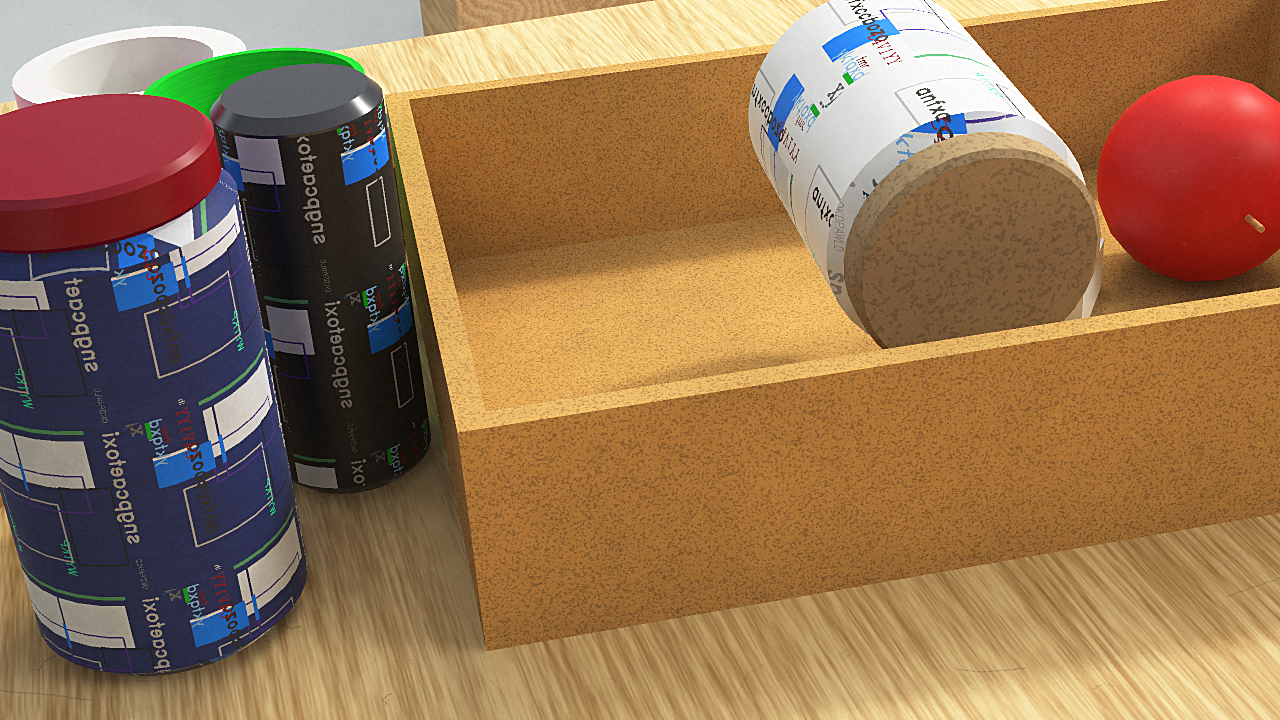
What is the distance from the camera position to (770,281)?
0.713 metres

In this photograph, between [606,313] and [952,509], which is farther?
[606,313]

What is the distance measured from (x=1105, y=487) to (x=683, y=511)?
5.10 inches

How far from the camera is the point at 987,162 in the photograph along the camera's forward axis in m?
0.529

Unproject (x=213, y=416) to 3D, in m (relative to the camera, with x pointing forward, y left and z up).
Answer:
(0.495, 0.116, -0.015)

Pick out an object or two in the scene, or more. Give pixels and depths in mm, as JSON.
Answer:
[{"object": "can", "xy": [328, 271], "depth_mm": 562}]

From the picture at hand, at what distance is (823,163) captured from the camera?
1.857 feet

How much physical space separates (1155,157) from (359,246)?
0.945 feet

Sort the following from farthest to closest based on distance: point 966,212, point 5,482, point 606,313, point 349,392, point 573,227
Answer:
point 573,227, point 606,313, point 349,392, point 966,212, point 5,482

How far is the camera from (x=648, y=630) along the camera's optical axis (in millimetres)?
533

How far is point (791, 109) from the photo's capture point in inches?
23.50

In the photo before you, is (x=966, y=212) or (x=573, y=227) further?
(x=573, y=227)

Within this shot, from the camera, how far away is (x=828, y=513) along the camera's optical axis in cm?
53.0

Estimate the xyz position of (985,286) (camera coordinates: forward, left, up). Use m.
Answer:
(0.553, -0.105, 0.022)

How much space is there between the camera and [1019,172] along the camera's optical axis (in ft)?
1.748

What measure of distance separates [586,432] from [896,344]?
0.368ft

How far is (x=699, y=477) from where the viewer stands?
0.515m
